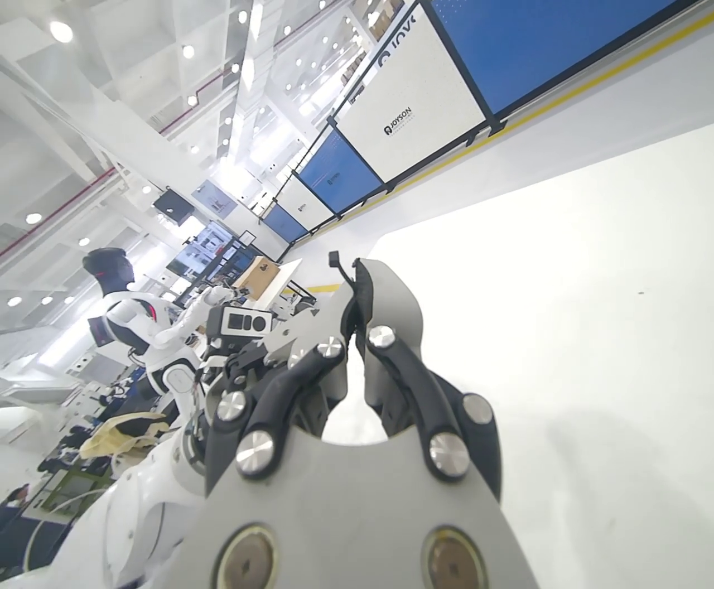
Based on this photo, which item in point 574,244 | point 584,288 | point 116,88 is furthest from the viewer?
point 116,88

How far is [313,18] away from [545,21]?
4.711 meters

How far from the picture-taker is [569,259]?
0.291 meters

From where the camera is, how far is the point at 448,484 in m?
0.052

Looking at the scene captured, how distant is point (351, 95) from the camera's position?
2.435m

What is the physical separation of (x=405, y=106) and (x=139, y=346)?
2.680 m

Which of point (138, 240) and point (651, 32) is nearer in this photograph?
point (651, 32)

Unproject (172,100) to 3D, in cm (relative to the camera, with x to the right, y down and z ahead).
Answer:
(-315.5, -299.8, 411.3)

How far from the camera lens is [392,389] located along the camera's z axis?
8.0 cm

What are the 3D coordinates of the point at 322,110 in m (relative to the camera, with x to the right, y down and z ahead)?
(-0.783, -3.365, 4.949)

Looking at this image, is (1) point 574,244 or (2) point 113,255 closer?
(1) point 574,244

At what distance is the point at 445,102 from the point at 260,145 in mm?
4318

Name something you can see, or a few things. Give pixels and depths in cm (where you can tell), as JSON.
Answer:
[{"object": "brown box", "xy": [261, 275], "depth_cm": 171.1}, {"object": "zip tie", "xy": [334, 260]}]

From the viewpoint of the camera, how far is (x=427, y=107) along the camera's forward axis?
7.247 feet

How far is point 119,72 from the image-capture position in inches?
137.70

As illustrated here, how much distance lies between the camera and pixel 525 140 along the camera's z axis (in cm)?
173.6

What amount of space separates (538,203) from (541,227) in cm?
5.5

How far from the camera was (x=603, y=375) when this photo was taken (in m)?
0.207
